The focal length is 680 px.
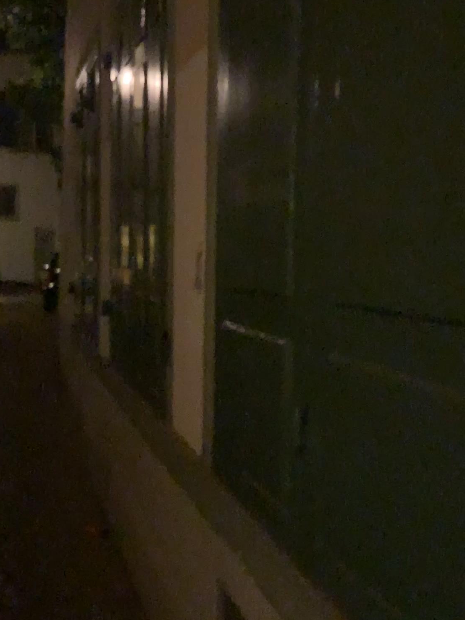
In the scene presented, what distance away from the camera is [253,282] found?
1.75 m

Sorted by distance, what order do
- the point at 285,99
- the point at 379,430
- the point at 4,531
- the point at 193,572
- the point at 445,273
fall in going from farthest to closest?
1. the point at 4,531
2. the point at 193,572
3. the point at 285,99
4. the point at 379,430
5. the point at 445,273

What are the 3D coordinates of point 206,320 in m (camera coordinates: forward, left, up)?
(2.19, 0.08, -0.03)

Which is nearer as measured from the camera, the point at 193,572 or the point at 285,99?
the point at 285,99

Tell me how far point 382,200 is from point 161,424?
1.87 meters

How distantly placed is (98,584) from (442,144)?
110 inches

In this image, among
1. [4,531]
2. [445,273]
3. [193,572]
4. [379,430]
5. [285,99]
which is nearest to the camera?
[445,273]

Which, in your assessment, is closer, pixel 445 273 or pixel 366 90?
pixel 445 273

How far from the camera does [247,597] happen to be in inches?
71.8

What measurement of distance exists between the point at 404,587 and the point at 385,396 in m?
0.30

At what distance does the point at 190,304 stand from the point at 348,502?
116cm

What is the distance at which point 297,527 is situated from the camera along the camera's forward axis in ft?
4.95

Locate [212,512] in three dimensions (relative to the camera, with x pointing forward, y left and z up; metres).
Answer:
(2.09, 0.06, -0.61)

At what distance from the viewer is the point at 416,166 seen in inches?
41.1

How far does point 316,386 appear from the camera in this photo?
4.60ft

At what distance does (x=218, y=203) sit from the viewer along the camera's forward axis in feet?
6.59

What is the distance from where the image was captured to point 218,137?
2.01m

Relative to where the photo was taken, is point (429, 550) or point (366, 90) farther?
point (366, 90)

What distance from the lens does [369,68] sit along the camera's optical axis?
1.17 m

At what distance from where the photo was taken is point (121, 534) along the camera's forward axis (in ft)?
11.2

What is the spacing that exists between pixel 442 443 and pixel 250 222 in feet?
2.95

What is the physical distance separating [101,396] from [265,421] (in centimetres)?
294

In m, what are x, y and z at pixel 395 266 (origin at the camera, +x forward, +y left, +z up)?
(1.11, -0.27, 0.07)
